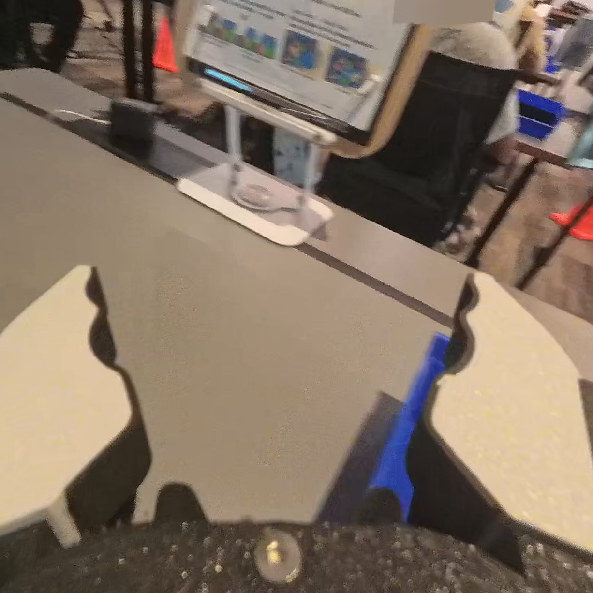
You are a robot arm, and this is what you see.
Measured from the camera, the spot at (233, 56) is 20 in away.
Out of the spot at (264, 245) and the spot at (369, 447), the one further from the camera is the spot at (264, 245).
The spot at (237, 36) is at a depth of 19 in.
